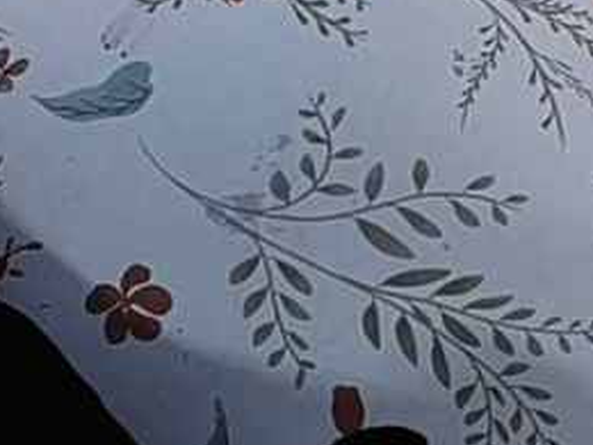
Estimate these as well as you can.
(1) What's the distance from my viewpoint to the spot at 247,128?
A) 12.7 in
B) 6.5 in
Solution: B
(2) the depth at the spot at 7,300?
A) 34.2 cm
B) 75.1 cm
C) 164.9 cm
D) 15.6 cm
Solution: D
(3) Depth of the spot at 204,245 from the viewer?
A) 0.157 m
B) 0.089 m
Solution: A
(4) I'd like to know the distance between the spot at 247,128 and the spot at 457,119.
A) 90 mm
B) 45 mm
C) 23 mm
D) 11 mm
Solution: B
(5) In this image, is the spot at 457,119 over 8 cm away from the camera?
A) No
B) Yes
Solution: B
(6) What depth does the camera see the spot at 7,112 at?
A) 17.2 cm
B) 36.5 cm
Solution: A
